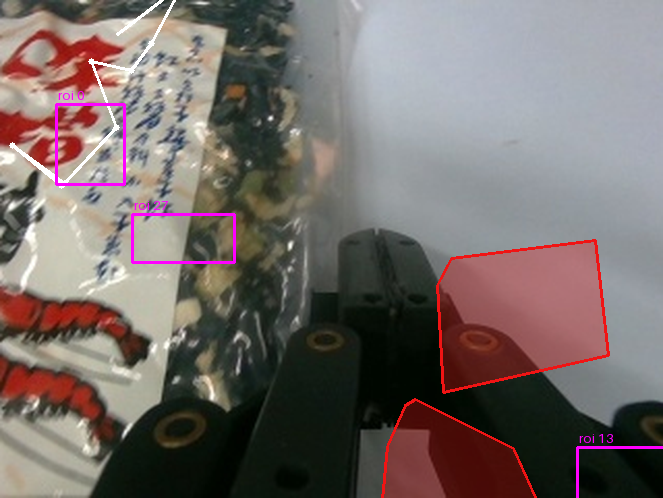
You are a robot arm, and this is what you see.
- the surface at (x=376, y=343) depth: 7.7 cm
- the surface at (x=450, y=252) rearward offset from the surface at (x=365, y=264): 3.1 cm
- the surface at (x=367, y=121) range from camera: 13.6 cm
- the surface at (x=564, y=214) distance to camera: 12.2 cm
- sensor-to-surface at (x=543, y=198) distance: 12.4 cm
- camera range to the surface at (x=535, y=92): 13.7 cm
